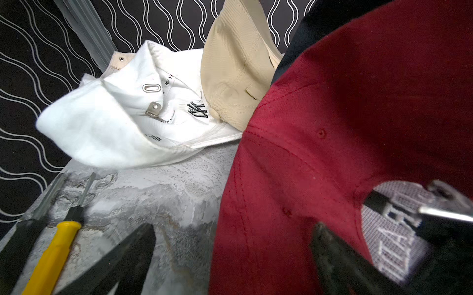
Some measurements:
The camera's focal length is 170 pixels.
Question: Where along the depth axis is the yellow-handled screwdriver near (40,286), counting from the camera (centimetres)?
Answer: Around 13.7 centimetres.

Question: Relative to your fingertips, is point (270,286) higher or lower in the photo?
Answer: Lower.

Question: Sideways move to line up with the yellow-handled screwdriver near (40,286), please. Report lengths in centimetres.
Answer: 15.9 centimetres to the left.

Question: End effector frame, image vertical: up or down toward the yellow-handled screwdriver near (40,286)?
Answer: Down.

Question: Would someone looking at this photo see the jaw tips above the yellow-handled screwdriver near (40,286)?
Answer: Yes.

